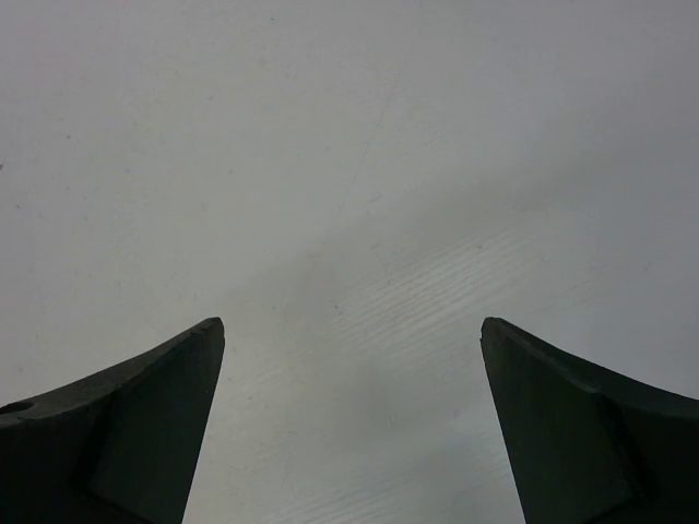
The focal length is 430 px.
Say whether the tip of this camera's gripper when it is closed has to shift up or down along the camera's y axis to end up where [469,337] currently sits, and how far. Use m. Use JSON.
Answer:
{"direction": "down", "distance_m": 0.024}

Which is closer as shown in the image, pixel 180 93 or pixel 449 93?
pixel 449 93

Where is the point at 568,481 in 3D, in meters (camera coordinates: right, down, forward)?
(0.045, 0.045, 0.090)

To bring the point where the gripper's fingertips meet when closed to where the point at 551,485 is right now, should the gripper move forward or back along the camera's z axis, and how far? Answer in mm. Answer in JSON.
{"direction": "back", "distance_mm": 51}

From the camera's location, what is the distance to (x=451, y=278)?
0.267 metres

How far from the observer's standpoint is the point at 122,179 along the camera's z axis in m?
0.342

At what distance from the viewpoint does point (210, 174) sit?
0.324 m

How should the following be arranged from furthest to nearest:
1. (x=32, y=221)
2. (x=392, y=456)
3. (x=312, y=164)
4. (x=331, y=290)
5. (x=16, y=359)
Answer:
(x=32, y=221) > (x=16, y=359) > (x=312, y=164) > (x=331, y=290) > (x=392, y=456)

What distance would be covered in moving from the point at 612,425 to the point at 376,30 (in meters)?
0.316

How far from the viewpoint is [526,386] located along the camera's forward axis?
11.0cm

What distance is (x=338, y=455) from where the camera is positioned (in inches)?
10.33

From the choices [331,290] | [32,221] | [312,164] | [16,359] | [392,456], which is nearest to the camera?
[392,456]

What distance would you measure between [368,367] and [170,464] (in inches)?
6.73

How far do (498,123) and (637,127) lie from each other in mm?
81

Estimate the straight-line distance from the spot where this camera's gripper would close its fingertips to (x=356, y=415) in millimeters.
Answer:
136

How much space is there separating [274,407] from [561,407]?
0.218 metres

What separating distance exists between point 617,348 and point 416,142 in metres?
0.175

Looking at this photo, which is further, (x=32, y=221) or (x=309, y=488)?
(x=32, y=221)

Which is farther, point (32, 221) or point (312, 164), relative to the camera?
point (32, 221)

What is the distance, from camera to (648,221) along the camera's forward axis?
247 mm

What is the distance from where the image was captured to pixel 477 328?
10.16 inches

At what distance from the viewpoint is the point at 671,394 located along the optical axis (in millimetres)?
82

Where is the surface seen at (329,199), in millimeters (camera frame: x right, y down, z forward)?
(-20, -48, 297)

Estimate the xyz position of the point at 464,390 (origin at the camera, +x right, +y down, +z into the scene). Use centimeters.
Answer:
(6.3, 7.2, 25.3)

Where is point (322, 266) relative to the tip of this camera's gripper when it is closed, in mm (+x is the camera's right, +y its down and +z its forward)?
(-22, -19, 139)

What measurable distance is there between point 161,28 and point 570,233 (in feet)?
1.198

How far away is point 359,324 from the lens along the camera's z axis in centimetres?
27.5
